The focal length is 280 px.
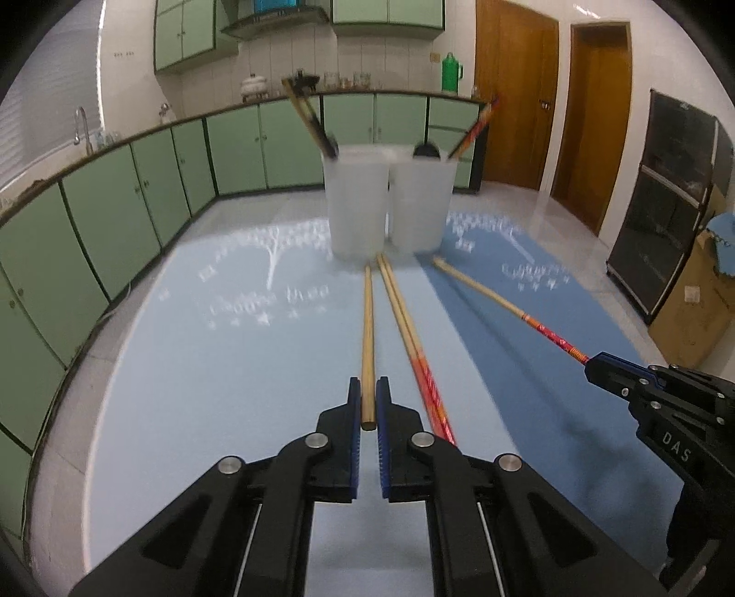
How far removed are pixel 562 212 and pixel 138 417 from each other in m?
2.783

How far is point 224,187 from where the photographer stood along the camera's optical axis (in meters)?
1.924

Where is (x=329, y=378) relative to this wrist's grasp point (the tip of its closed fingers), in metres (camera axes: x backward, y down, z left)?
(-0.080, 0.017, 0.029)

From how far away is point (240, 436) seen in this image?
0.562ft

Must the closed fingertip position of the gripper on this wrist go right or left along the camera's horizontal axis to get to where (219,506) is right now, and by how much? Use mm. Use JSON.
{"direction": "left", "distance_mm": 35}

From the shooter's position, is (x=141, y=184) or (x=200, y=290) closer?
(x=200, y=290)

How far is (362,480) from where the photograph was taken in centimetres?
15.3

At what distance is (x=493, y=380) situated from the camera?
8.13 inches

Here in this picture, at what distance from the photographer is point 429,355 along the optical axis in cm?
22.7

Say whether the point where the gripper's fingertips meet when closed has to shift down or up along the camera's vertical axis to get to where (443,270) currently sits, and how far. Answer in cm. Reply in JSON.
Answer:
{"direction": "up", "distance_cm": 8.2}

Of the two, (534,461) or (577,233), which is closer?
(534,461)

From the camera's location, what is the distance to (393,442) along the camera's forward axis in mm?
80

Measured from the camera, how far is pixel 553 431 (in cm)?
16.7

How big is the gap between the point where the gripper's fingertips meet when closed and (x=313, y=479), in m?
0.066

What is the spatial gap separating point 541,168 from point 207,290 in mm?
3103

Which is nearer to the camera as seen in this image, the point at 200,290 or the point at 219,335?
the point at 219,335

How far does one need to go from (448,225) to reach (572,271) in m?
1.323

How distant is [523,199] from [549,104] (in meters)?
1.123

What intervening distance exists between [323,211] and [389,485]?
176.4 cm

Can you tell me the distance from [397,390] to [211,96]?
295.8 cm

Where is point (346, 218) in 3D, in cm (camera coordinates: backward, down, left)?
(-29.8, -10.2, 2.3)

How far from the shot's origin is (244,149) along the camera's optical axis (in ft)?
5.634

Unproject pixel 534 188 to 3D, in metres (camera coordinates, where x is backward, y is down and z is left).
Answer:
(-2.371, -1.289, -1.749)

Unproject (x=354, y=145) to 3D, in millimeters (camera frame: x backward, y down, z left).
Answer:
(-1746, -1176, 89)

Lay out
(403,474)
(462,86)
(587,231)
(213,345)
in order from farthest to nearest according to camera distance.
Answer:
(587,231) > (462,86) > (213,345) > (403,474)

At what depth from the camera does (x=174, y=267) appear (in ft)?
1.075

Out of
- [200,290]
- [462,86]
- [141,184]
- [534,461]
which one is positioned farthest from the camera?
[462,86]
